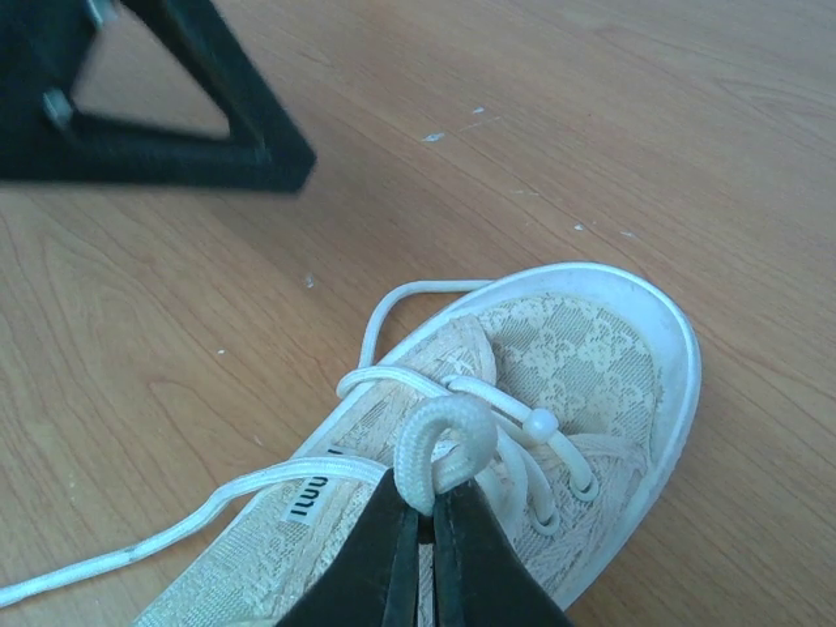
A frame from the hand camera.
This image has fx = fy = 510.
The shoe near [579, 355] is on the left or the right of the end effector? right
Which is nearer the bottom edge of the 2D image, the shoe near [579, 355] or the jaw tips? the jaw tips
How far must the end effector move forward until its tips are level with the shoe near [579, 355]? 0.076 m
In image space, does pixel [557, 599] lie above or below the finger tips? below
